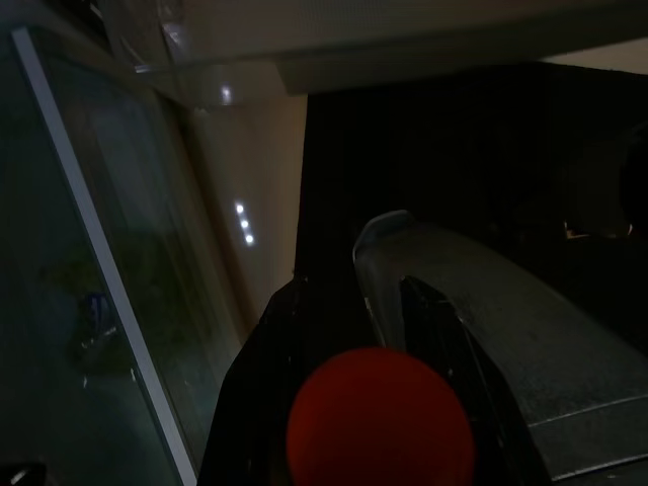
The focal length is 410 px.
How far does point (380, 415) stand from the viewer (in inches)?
2.49

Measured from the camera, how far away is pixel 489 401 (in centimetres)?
7.0

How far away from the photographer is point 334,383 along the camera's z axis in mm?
67

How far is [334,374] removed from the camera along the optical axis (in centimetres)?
6.9

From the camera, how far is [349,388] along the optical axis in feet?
0.22

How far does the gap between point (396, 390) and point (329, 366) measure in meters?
0.01

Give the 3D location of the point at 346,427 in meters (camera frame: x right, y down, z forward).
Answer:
(0.003, 0.029, 0.063)

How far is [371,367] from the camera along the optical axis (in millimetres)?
69

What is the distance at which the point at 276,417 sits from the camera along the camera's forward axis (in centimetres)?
7.1

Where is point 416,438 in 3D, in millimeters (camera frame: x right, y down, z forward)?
(14, 30, 62)

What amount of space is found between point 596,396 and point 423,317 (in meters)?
0.06

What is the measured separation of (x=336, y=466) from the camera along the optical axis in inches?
2.41

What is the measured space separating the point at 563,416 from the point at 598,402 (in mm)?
12

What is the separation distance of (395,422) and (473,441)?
0.01 metres

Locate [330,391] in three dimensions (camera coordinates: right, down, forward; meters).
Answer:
(0.001, 0.024, 0.066)

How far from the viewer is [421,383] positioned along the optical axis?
6.8cm
